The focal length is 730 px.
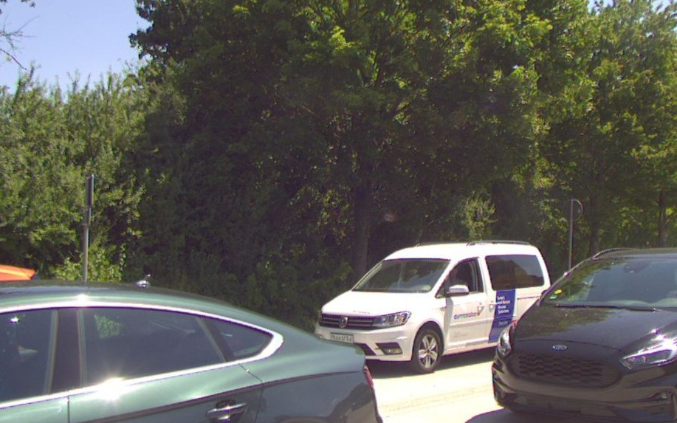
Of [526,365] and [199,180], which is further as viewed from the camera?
[199,180]

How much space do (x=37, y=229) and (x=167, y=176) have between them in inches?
121

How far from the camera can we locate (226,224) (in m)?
16.6

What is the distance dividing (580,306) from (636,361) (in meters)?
0.92

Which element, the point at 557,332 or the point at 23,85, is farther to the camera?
the point at 23,85

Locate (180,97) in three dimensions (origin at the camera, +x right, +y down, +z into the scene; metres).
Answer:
(-4.44, -3.07, 20.33)

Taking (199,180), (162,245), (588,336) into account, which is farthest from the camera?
(199,180)

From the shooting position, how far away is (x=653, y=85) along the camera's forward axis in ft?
85.8

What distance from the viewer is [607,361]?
6.16 metres

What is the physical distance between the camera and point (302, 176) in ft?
69.9

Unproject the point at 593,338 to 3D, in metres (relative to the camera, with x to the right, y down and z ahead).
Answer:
(2.09, 1.02, 6.22)

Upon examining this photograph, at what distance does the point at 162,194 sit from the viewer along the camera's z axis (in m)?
15.2

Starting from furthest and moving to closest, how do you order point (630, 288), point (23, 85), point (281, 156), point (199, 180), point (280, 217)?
point (281, 156), point (280, 217), point (199, 180), point (23, 85), point (630, 288)

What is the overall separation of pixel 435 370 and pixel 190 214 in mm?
8251

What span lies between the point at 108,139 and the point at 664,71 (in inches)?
766

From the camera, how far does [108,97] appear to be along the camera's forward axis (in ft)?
50.2

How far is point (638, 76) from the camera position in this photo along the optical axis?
25460 millimetres

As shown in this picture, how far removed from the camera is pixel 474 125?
17.1 meters

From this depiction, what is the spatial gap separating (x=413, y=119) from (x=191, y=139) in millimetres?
5146

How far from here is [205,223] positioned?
1581cm

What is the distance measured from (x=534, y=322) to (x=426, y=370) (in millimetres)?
3368

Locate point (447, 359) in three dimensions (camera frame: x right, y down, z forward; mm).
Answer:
(1646, 2193, 11346)

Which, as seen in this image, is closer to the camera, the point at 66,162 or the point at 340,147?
the point at 66,162
